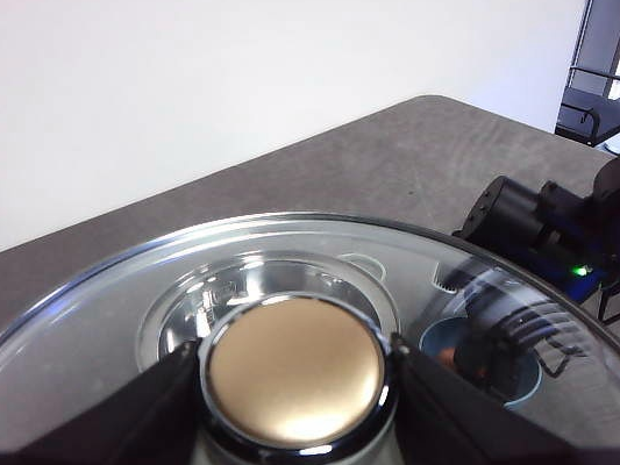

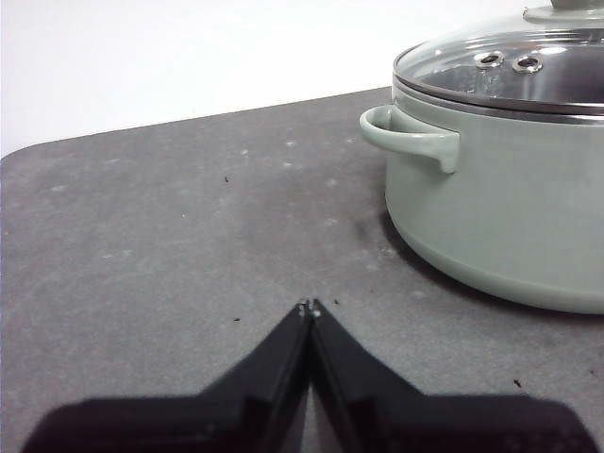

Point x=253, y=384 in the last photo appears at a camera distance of 8.2 centimeters.
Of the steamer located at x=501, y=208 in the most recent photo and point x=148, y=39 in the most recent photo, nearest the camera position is the steamer located at x=501, y=208 in the most recent photo.
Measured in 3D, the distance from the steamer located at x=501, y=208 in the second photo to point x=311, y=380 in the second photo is 17.3 centimeters.
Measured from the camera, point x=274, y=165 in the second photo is 53.5 centimeters away.
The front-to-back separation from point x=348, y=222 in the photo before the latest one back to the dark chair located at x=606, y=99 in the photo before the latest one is 190.2 centimeters.
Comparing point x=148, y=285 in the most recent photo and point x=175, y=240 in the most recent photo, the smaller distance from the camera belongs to point x=148, y=285 in the most recent photo.
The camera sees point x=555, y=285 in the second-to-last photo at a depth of 40.1 centimeters.
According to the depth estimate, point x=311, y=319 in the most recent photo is 11.4 centimeters from the camera.
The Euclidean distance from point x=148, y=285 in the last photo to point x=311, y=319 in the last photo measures 26.9 centimeters.
